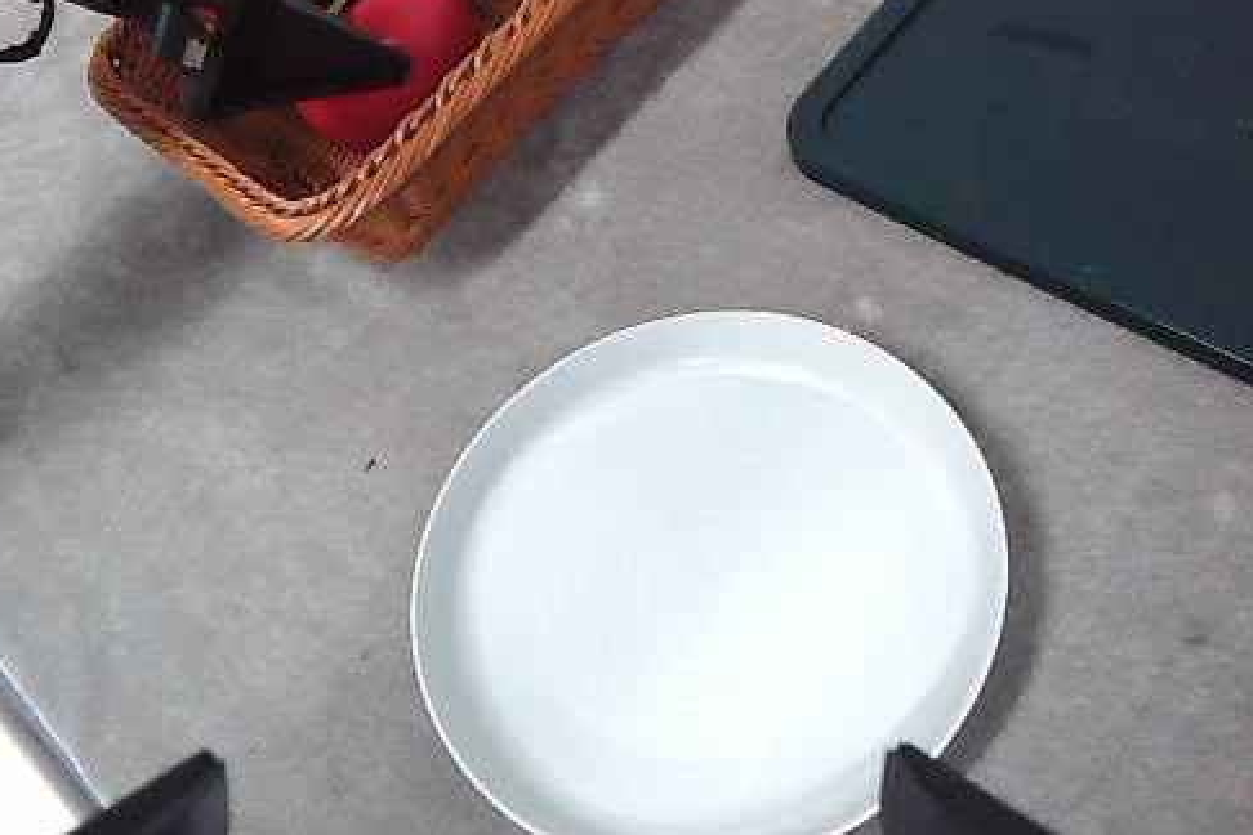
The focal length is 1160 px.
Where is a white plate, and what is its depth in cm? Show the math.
Position in the image: (715, 591)
Opposite edges: (485, 798), (928, 385)
Size in the image = √((928 - 485)² + (798 - 385)²) = 606 px
True size ≈ 18.5 cm
Depth = focal length · true size / size in the image = 1160 · 18.5 / 606 = 35.4 cm
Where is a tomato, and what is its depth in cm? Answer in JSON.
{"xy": [385, 9], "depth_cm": 43.7}
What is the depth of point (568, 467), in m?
0.404
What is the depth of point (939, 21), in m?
0.434
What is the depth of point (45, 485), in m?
0.493
